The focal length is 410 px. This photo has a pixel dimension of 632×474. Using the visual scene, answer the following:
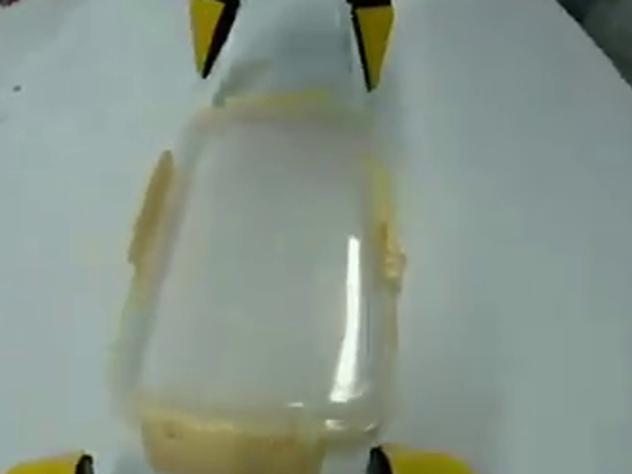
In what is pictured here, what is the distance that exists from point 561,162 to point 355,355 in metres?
0.166

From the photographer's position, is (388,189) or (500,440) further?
(388,189)

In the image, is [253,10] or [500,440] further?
[253,10]

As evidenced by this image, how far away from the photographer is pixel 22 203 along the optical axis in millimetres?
212

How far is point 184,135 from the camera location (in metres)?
0.232

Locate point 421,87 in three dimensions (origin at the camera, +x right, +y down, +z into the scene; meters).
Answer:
(0.071, -0.096, 0.247)

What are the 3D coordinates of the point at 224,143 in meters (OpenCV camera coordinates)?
(-0.050, -0.053, 0.222)

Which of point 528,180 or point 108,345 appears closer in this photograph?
point 108,345

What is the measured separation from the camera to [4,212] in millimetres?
208

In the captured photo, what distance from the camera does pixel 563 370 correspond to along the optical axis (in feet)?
0.450

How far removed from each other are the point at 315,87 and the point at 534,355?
198 mm

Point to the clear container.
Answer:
[266, 313]

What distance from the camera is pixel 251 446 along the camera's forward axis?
122mm

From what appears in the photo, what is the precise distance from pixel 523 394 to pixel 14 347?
0.739ft

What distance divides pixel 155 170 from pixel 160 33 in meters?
0.210

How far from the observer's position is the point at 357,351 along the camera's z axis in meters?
0.148

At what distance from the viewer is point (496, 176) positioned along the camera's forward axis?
7.81 inches

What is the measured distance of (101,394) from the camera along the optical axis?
0.139 metres
